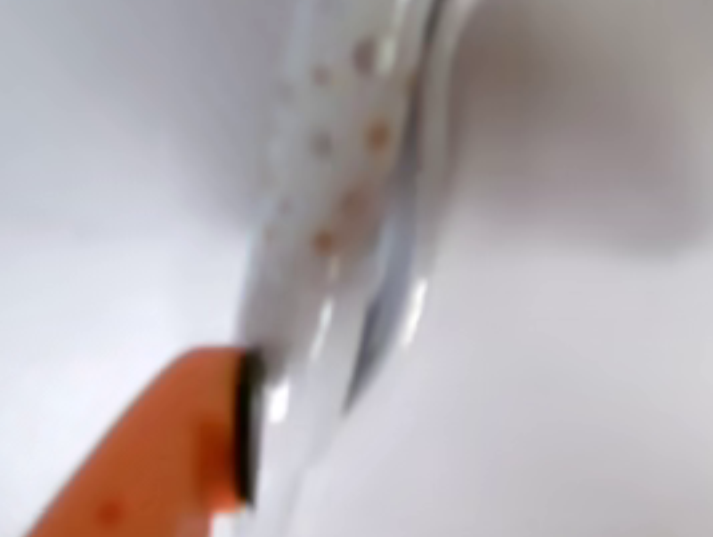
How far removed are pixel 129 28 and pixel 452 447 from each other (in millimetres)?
51

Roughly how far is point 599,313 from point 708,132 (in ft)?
0.064

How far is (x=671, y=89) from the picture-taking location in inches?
2.87

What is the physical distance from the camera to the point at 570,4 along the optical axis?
0.070 metres

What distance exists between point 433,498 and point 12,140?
0.176 feet

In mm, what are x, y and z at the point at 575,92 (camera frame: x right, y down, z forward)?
(18, -14, 73)

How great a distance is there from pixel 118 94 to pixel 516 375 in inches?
1.76

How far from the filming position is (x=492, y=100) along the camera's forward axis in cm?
7.4

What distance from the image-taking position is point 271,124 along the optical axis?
2.91 inches

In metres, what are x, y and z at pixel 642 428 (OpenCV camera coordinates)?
(0.028, 0.015, 0.091)

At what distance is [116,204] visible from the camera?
3.03 inches

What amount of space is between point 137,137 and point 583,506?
0.190 feet

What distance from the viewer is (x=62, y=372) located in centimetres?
8.5

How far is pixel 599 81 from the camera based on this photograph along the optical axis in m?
0.073

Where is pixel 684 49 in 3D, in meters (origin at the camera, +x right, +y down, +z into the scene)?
(0.026, -0.018, 0.071)

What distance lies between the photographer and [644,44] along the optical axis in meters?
0.071

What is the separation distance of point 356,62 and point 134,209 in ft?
0.082

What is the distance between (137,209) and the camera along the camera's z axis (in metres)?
0.077
